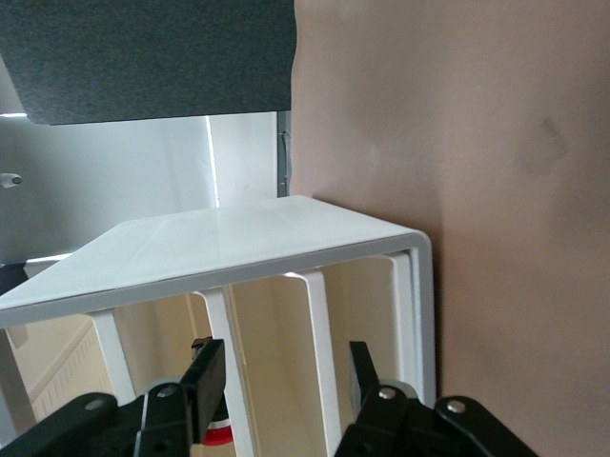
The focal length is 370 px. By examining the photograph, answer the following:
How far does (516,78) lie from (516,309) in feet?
0.404

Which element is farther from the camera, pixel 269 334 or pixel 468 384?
pixel 269 334

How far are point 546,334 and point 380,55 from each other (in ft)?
0.813

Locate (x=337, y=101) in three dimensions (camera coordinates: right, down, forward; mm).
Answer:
(34, -151, 424)

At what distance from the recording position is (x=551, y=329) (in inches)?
7.24

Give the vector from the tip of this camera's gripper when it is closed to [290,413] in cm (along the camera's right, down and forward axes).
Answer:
(-1.3, 17.2, 31.2)

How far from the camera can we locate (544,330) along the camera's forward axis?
0.188 m

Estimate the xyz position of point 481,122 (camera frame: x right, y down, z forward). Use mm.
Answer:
(100, -64, 212)

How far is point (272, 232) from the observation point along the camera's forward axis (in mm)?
316

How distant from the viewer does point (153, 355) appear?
296 mm

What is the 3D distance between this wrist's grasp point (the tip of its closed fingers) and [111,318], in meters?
0.125

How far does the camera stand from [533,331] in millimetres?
195

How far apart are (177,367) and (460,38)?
34.8 centimetres

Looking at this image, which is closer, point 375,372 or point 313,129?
point 375,372

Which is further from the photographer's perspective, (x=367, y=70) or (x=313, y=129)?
(x=313, y=129)

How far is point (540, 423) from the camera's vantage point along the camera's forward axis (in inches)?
7.77

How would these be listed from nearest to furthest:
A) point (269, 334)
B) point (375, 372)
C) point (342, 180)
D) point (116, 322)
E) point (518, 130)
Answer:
point (375, 372) < point (518, 130) < point (116, 322) < point (342, 180) < point (269, 334)

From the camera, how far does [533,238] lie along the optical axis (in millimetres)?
188

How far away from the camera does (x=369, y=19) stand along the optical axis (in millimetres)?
327

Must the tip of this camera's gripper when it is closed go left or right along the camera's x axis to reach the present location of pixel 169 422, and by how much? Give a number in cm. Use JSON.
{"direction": "left", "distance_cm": 2.6}

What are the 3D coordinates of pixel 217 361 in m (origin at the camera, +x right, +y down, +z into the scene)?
(-0.037, 0.052, 0.149)

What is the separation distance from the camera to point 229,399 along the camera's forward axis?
0.833 ft

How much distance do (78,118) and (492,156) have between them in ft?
9.585

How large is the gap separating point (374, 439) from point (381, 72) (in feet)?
0.990

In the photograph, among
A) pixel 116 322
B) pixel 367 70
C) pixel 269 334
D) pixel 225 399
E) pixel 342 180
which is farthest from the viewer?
pixel 269 334

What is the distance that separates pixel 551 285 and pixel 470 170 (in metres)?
0.081

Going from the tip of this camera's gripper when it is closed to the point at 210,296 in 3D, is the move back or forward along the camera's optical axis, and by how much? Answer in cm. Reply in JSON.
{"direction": "forward", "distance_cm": 7.2}
